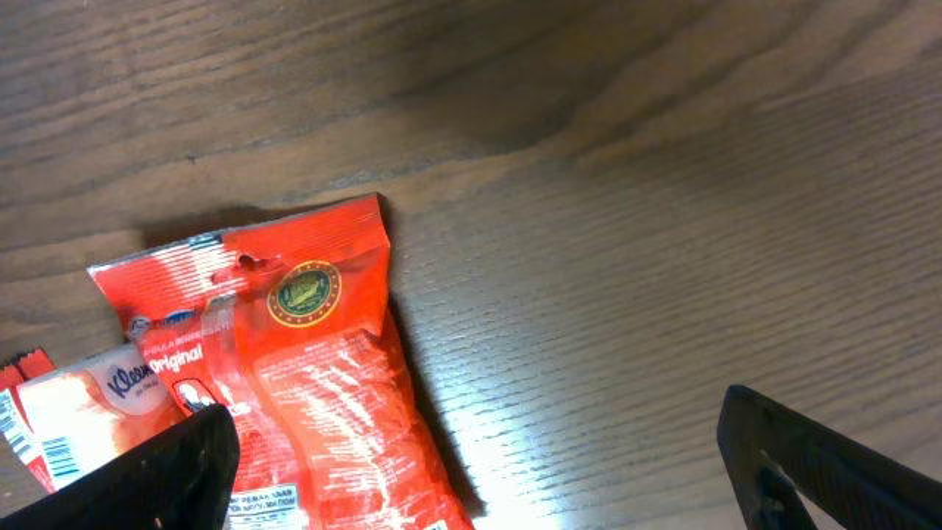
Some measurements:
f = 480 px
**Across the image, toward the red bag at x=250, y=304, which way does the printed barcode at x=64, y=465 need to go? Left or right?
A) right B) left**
A

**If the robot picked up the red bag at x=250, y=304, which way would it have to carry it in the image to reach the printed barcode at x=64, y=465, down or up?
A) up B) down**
B

